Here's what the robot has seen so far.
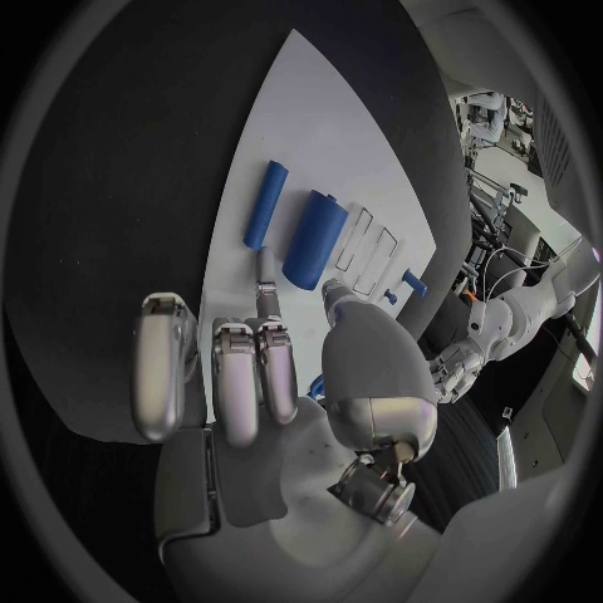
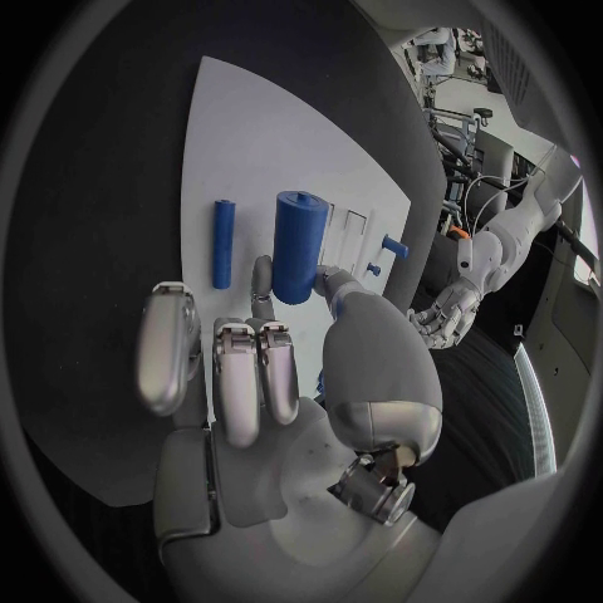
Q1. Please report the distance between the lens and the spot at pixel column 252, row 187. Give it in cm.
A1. 11.7

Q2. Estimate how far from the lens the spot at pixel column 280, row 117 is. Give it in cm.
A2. 10.3

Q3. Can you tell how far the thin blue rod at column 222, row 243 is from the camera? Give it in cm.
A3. 10.7

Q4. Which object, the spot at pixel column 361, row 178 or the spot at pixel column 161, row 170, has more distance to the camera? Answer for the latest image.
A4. spot at pixel column 361, row 178

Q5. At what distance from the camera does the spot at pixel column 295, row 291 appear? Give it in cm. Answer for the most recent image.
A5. 11.9

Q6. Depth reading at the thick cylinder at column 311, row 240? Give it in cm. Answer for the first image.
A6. 12.1

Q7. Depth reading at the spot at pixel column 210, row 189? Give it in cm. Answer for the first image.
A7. 9.9

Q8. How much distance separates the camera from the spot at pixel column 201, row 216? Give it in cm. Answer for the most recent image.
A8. 10.2

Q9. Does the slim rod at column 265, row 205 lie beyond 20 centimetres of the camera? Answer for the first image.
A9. No

